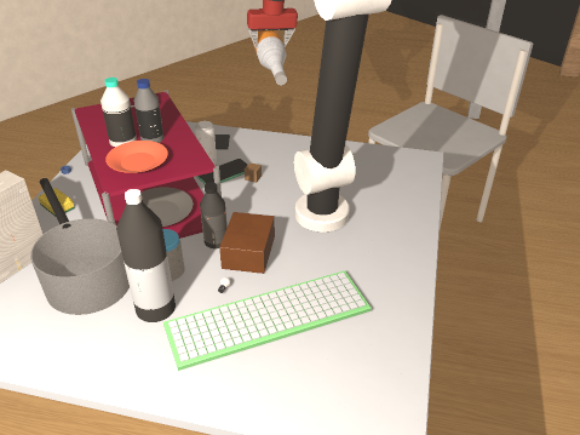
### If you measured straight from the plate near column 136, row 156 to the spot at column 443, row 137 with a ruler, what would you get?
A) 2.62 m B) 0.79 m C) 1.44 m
C

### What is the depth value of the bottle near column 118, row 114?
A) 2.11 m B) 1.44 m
B

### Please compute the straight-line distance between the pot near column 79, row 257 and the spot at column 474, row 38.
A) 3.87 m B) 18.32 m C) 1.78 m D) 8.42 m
C

